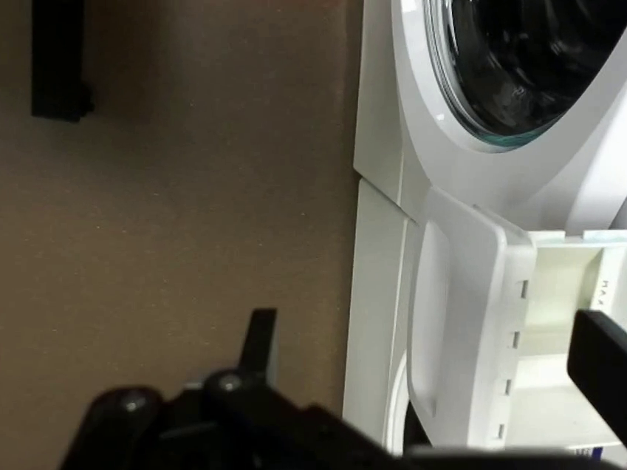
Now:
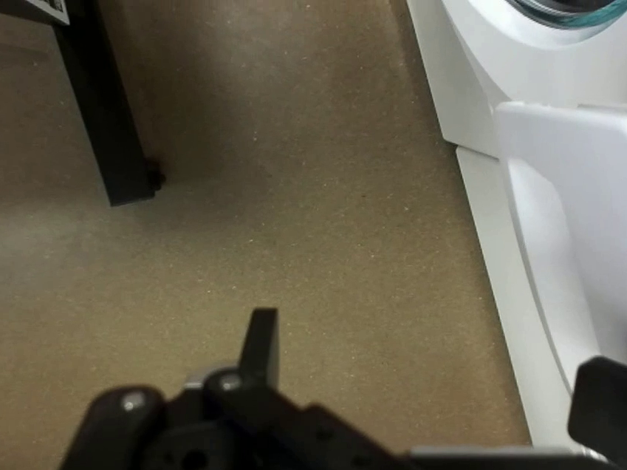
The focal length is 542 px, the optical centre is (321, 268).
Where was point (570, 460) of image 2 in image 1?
on the gripper
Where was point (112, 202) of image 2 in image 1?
[34, 112]
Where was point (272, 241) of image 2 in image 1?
[175, 201]
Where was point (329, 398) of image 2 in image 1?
[179, 359]
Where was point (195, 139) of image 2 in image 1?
[134, 83]
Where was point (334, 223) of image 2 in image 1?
[236, 204]
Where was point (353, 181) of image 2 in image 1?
[266, 174]
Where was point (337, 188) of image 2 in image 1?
[250, 175]
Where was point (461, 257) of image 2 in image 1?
[333, 269]
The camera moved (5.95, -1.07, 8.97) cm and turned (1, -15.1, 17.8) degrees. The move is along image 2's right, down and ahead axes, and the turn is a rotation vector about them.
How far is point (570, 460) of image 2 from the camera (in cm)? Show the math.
In image 1: it moves with the camera, so can't triangulate
Depth by eye ≈ 9.2 cm
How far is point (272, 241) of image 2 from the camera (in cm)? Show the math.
In image 1: (175, 201)
Lens distortion: small
With the camera's turn undone = (175, 201) rotated by (-1, 15.1, -17.8) degrees = (308, 237)
Shift in x = 308 - 272 = 36 px
Pixels from centre = 308 - 321 = -13 px
Depth = (focal length × move right - pixels from centre × move ahead) / shift = (542 × 5.95 - (-13) × 8.97) / 36 = (3224.9 - (-116.61)) / 36 = 3341.51 / 36 = 92.8 cm
